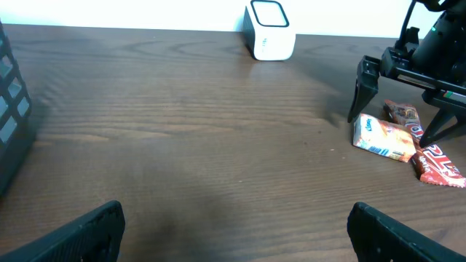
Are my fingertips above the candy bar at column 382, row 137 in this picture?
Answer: no
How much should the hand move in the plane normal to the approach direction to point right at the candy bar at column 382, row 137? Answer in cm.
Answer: 20.3 cm right / 7.6 cm down
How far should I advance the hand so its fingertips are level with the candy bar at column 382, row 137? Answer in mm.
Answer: approximately 216 mm
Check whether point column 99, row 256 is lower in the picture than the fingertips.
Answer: yes
